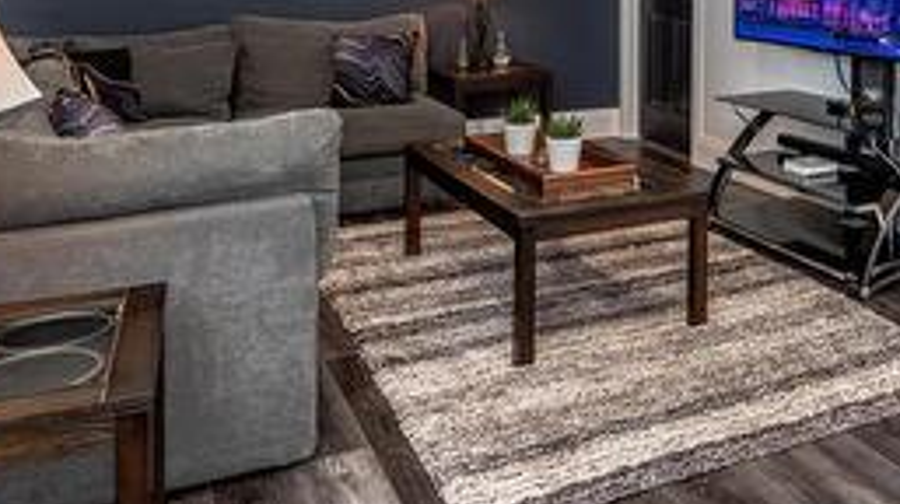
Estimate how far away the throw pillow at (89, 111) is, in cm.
318.2
